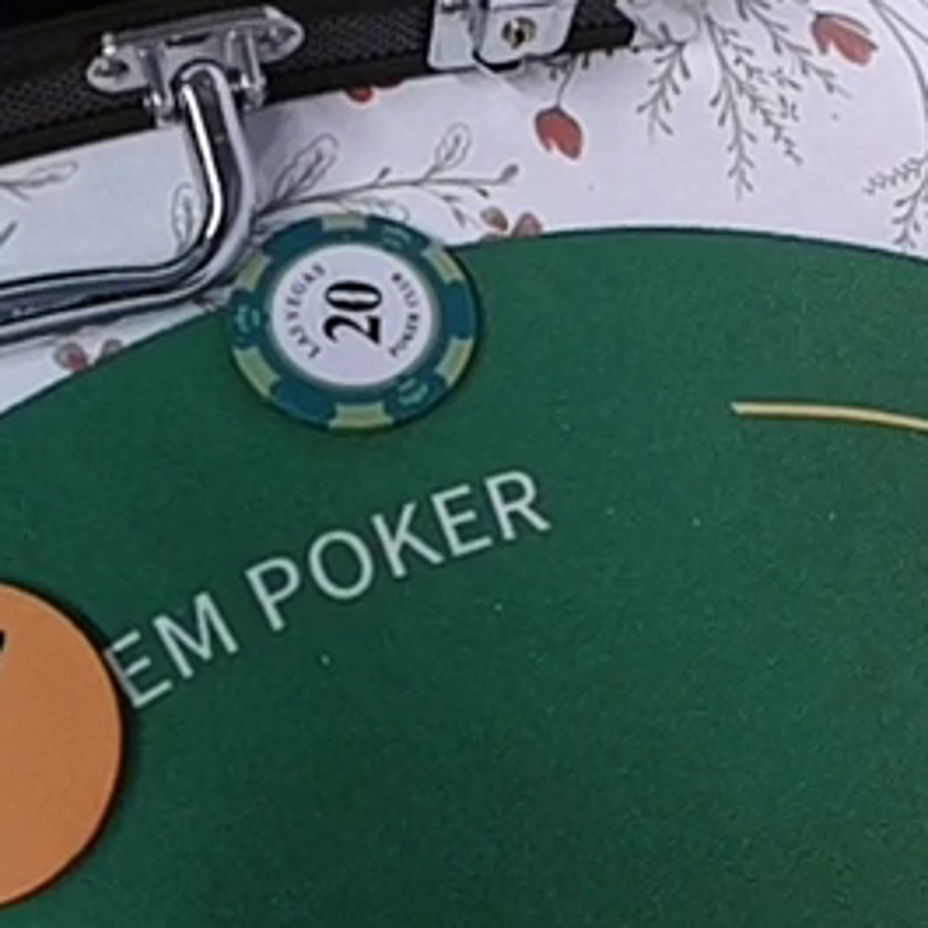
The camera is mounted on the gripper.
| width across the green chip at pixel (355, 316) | 1.6 inches |
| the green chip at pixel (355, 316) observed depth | 7.4 inches |
